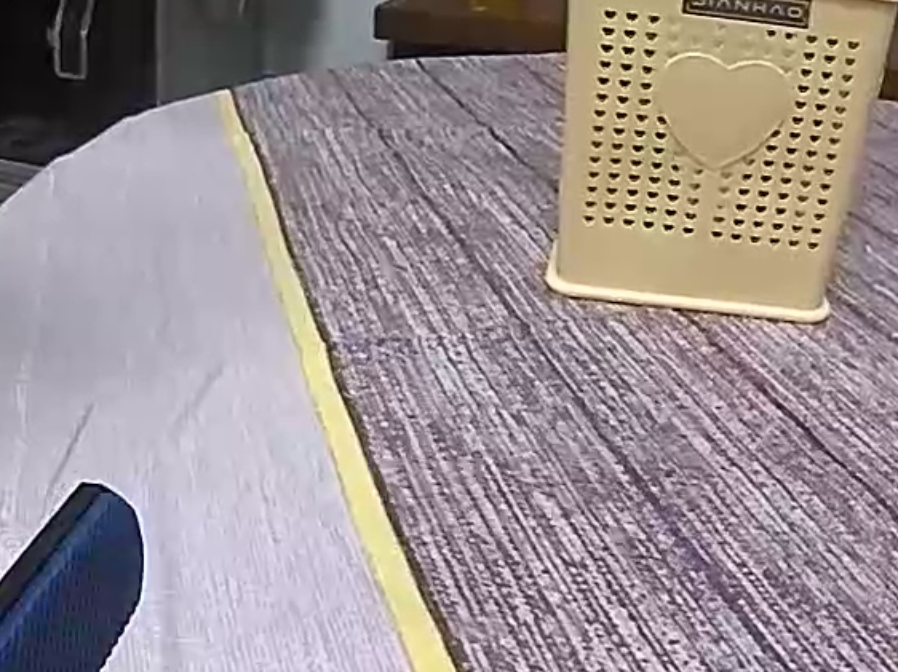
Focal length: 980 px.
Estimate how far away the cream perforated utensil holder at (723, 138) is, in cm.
42.6
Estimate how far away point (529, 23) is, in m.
1.04
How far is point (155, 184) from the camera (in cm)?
52.0
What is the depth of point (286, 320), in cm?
40.5
